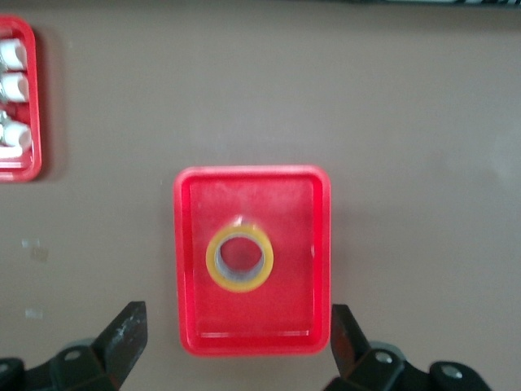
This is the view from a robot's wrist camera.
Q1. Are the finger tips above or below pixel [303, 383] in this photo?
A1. above

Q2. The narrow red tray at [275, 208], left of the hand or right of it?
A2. right

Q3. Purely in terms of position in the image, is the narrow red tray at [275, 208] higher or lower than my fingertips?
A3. higher

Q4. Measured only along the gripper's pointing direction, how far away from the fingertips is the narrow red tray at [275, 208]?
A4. 15.8 in

